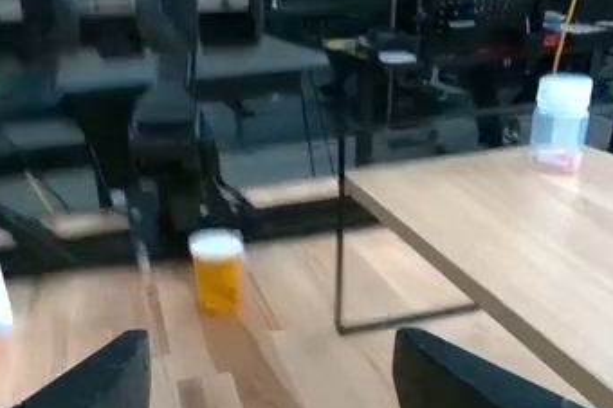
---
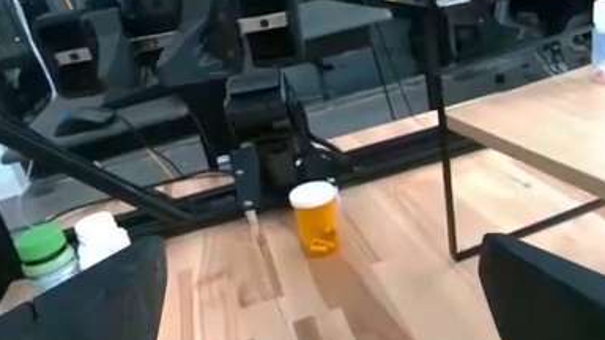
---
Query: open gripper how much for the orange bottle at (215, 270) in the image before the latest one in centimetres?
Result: Roughly 4.4 centimeters.
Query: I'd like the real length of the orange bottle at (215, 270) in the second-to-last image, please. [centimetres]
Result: Roughly 8.0 centimeters.
